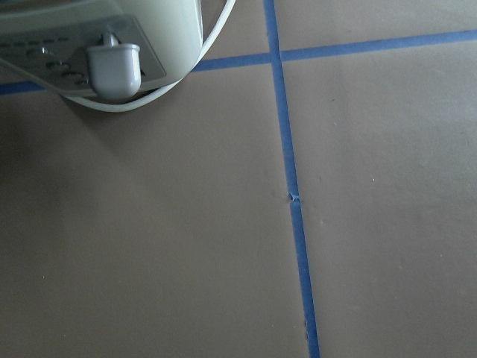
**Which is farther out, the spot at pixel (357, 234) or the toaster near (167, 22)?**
The spot at pixel (357, 234).

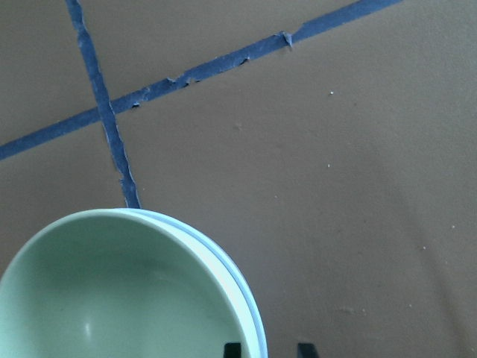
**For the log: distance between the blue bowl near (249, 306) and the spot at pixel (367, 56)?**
160 mm.

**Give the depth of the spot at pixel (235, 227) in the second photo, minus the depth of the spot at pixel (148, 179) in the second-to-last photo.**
-104 mm.

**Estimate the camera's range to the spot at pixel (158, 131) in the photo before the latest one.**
316 mm.

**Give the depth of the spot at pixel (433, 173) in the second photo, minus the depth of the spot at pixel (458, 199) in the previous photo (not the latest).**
-134 mm.

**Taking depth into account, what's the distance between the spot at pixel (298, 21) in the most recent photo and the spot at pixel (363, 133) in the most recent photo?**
80 mm.

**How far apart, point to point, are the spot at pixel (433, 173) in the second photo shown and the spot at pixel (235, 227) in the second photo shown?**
118 mm.

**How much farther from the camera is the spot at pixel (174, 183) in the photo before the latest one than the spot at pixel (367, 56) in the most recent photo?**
113 mm.

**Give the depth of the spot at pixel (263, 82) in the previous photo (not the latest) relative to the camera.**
320 mm.

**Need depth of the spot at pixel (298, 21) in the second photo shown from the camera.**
211 mm.

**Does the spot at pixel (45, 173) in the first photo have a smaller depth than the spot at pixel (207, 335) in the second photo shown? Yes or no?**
No.

